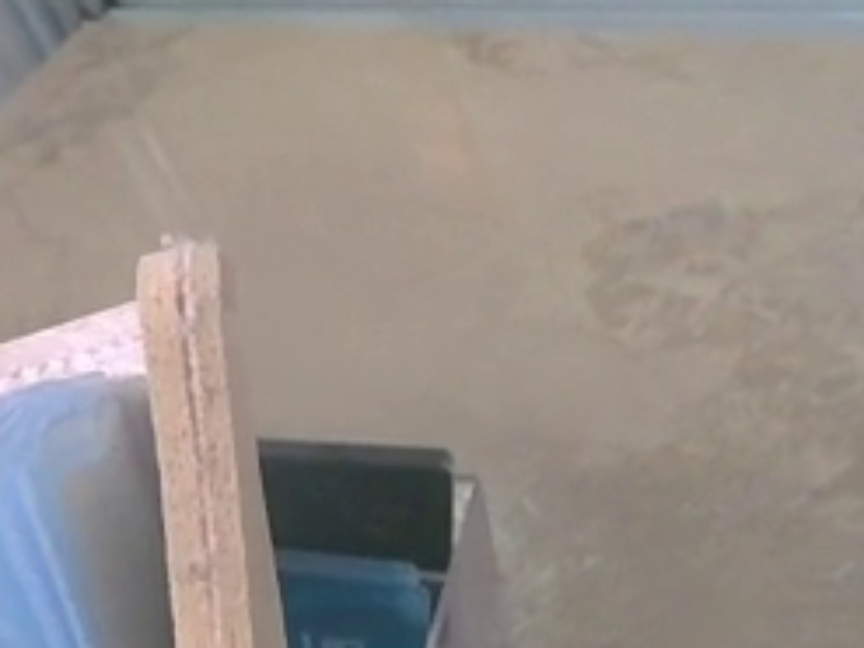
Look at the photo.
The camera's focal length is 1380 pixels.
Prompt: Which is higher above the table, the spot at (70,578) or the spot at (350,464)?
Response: the spot at (70,578)

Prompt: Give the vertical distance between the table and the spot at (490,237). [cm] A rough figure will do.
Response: 0 centimeters

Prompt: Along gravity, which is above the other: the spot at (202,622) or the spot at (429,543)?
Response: the spot at (202,622)

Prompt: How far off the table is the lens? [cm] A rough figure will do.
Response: 36 centimeters

